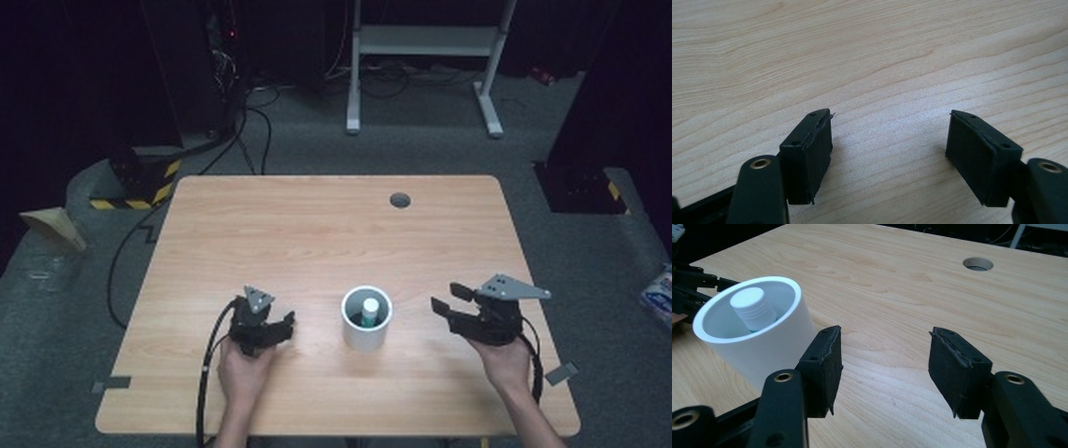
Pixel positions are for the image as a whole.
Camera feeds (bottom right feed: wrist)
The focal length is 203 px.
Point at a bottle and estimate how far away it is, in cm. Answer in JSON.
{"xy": [751, 309], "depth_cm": 15.0}
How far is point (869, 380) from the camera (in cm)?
21.4
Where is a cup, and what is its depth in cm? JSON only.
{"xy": [761, 336], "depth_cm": 14.1}
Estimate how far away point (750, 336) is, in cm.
13.9
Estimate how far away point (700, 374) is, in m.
0.241
